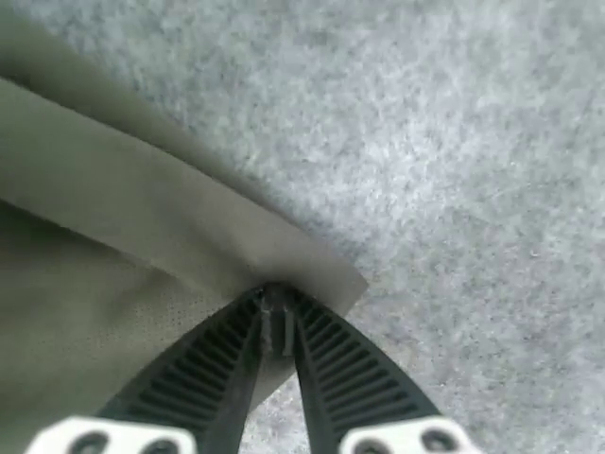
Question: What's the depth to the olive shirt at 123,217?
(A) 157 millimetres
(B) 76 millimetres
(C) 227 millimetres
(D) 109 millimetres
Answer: D

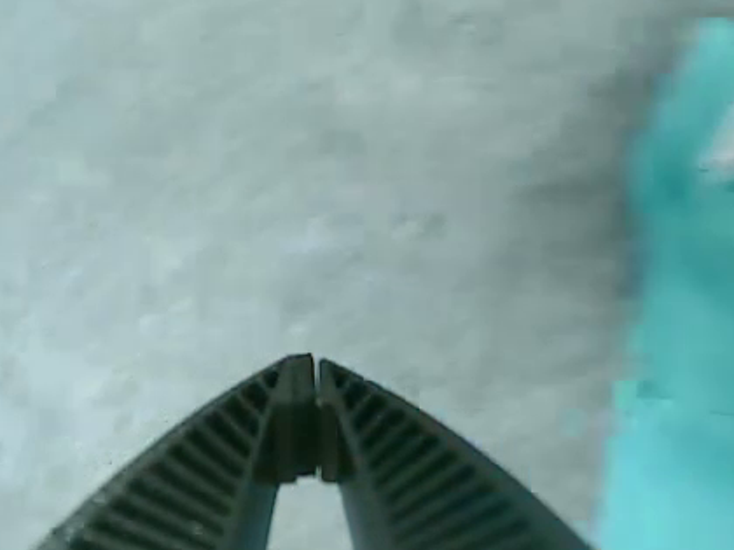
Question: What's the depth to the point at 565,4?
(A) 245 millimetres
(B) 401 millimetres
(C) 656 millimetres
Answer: A

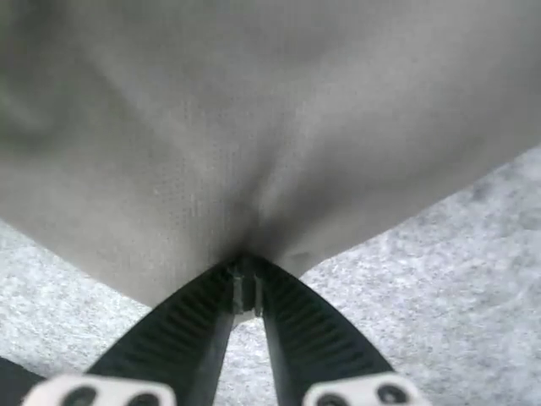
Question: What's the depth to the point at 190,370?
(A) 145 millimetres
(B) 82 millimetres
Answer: B

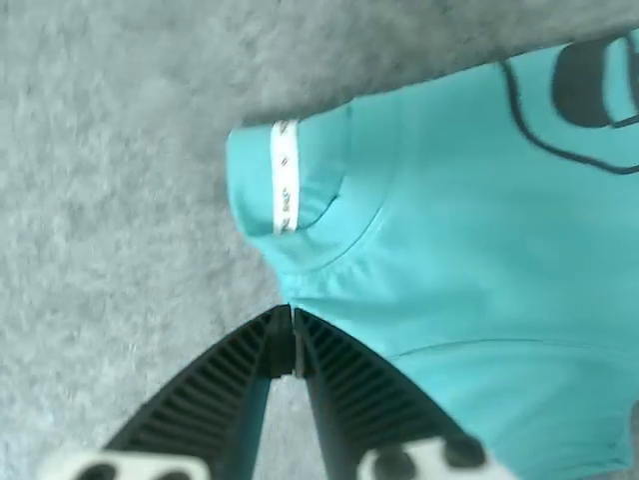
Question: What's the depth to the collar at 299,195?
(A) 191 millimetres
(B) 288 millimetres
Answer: A

